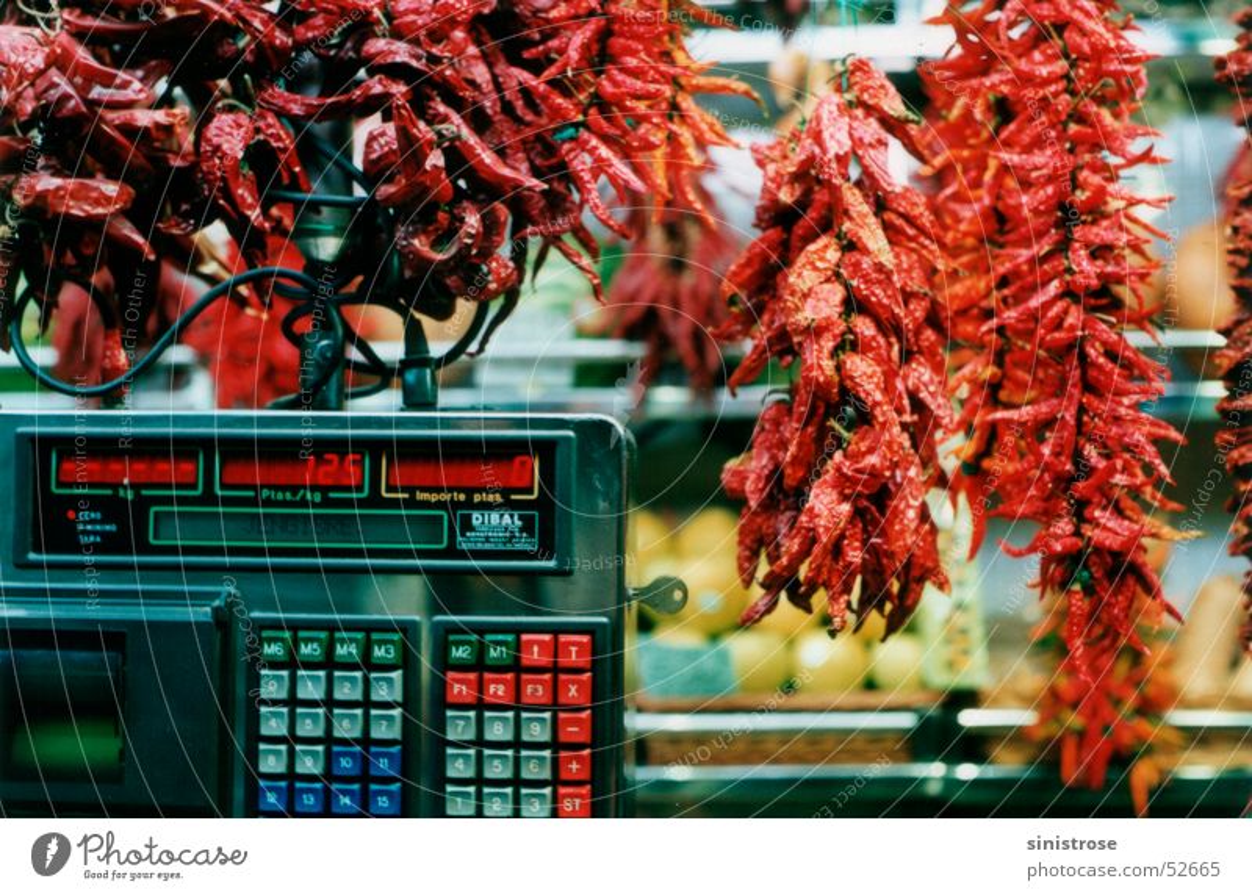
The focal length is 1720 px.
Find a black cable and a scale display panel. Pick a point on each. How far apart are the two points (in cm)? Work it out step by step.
Black cable: pixel (157, 346), depth ~ 93.3 cm
Scale display panel: pixel (291, 499), depth ~ 88.5 cm
Gap in the image plane ~ 11.6 cm
Depth gap = 93.3 - 88.5 = 4.8 cm
Total distance = sqrt(gap in the image plane**2 + depth gap**2) = sqrt(11.6**2 + 4.8**2) = 12.6 cm
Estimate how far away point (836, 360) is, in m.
0.900
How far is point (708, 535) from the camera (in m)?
1.138
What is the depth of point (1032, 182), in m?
0.931
